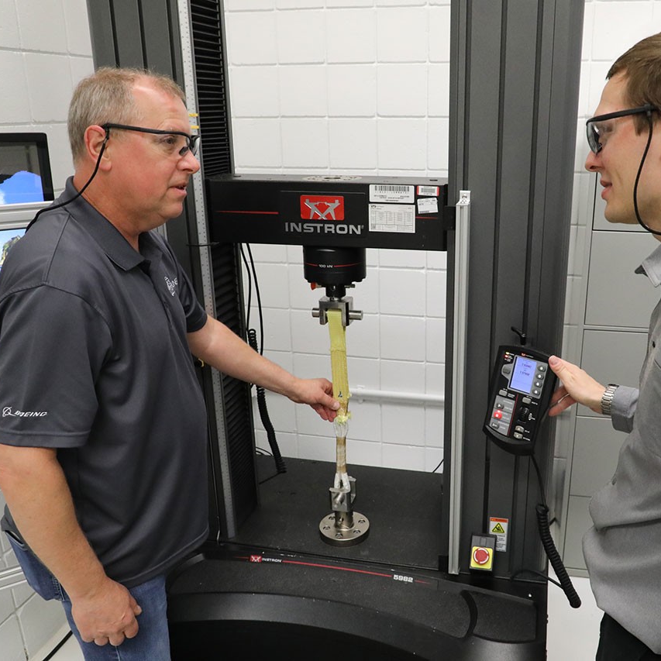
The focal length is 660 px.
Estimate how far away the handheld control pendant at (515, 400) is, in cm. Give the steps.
Opposite edges: (531, 348), (506, 451)
Physical size ≈ 23.8 cm
Apparent size = √((531 − 506)² + (451 − 348)²) = 106 px
Depth = focal length × physical size ÷ apparent size = 660 × 23.8 ÷ 106 = 148.2 cm
